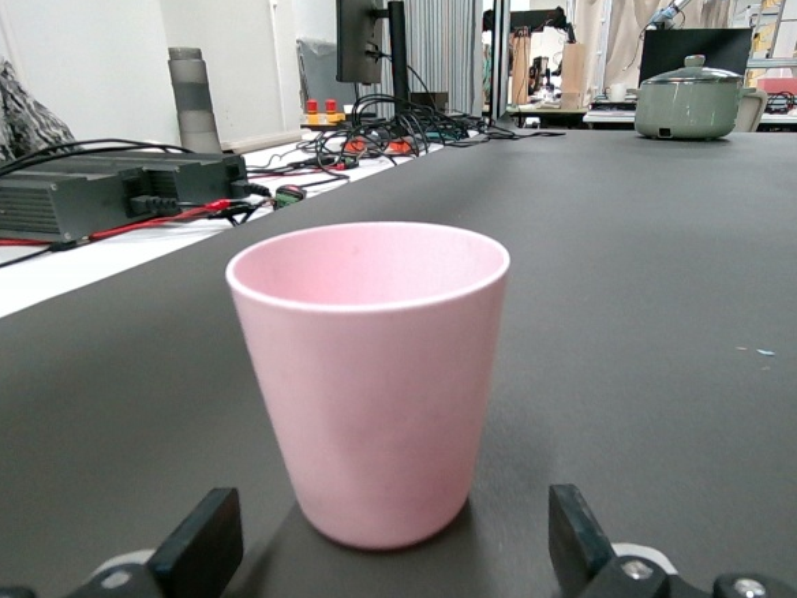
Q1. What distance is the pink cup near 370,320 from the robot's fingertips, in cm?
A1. 8.2

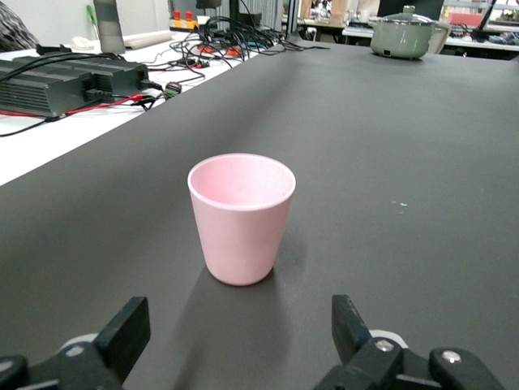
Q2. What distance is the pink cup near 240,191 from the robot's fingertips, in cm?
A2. 12.0

